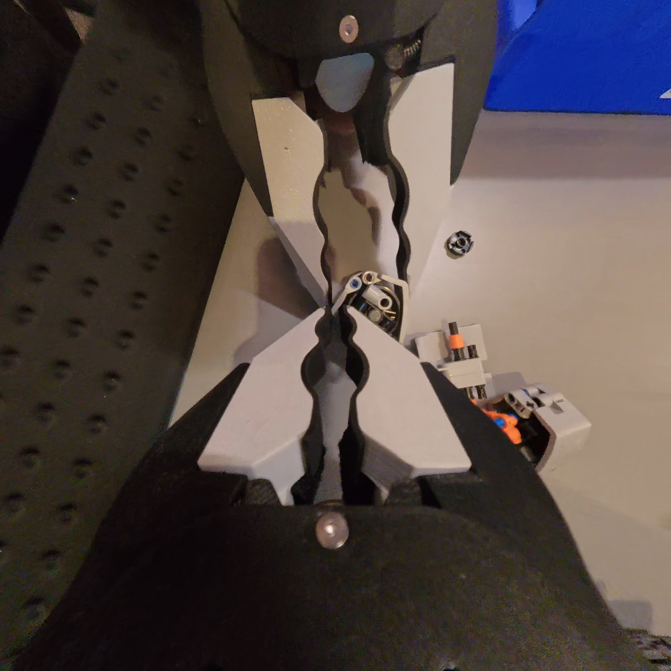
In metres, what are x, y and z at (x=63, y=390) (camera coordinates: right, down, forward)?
(-0.135, 0.027, 0.140)

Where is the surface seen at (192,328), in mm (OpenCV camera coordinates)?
(-82, -4, 162)

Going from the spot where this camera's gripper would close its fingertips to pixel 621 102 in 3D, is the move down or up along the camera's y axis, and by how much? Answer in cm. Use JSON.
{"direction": "up", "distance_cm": 14.5}

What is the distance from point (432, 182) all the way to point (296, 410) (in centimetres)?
11.1

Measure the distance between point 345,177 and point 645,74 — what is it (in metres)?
0.192

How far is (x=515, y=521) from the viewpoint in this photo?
5.4 centimetres

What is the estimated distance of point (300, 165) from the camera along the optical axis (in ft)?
0.376

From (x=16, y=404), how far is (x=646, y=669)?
0.222 m

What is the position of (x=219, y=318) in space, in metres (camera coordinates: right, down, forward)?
(-0.070, -0.010, 0.171)

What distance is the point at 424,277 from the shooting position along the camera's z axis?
0.184 metres

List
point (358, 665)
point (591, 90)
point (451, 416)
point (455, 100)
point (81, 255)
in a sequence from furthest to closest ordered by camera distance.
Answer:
point (591, 90) → point (81, 255) → point (455, 100) → point (451, 416) → point (358, 665)

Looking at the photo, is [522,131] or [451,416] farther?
[522,131]

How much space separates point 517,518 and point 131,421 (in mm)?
165

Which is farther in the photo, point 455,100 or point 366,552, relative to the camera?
point 455,100

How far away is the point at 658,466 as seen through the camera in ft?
0.607

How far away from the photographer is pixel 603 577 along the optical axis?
175mm

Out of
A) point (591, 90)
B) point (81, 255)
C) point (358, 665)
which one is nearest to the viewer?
point (358, 665)

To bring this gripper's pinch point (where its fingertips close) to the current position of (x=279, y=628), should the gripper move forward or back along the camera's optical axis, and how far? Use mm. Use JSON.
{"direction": "back", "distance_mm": 113}

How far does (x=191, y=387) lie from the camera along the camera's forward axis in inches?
6.53

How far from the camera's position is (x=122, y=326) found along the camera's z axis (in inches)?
5.72

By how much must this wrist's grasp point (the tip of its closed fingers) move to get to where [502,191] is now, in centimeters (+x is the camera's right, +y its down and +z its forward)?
(11.5, -8.4, 4.1)

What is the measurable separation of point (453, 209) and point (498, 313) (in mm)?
76

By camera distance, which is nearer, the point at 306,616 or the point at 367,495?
the point at 306,616

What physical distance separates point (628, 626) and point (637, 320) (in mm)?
193

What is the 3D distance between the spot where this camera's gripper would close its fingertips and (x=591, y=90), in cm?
22.1

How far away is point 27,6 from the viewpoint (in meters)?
0.235

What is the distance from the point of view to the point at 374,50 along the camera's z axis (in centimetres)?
9.7
